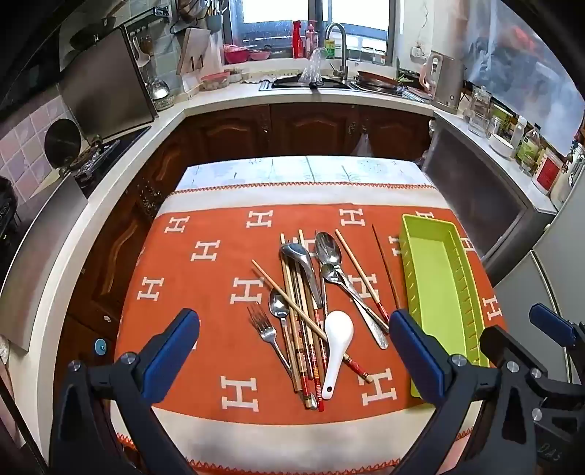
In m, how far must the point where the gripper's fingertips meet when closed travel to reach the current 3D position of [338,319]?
0.171

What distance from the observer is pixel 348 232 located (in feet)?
1.274

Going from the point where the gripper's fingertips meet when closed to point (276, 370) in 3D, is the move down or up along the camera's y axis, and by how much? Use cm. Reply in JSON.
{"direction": "down", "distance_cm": 11.9}

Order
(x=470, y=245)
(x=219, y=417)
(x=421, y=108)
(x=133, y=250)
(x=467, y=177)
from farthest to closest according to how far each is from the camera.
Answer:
1. (x=421, y=108)
2. (x=467, y=177)
3. (x=133, y=250)
4. (x=470, y=245)
5. (x=219, y=417)

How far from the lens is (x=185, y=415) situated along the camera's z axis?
20.3 centimetres

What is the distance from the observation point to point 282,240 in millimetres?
376

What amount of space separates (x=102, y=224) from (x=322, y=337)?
18.38 inches

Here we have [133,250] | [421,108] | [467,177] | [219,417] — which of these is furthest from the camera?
[421,108]

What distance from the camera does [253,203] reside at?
0.440 meters

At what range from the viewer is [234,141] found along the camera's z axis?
83.6 centimetres

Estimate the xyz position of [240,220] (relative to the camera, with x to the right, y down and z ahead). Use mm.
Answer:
(-97, -51, 411)

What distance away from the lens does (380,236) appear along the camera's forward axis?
1.248 feet

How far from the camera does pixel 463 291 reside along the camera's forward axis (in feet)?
0.925

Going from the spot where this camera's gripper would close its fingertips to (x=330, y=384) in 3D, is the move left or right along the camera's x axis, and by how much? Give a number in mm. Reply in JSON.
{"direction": "right", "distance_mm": 46}

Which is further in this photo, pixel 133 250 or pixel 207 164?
pixel 207 164

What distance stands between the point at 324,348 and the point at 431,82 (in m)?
1.143

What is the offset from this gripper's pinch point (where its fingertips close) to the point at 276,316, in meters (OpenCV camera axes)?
(-0.021, 0.059, 0.163)

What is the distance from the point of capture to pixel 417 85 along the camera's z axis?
0.858 m

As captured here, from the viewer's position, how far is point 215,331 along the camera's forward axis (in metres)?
0.281

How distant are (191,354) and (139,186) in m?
0.480

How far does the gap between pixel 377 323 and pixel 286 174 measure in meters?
0.380

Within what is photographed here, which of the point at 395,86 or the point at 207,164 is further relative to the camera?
the point at 395,86

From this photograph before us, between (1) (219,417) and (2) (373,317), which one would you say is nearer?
(1) (219,417)

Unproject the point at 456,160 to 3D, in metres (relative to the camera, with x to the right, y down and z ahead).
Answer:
(0.650, -0.341, 0.662)

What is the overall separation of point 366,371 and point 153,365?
259mm

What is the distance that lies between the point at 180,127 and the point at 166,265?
2.108 ft

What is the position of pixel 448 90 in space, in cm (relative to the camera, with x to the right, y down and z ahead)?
(71.1, -71.2, 63.9)
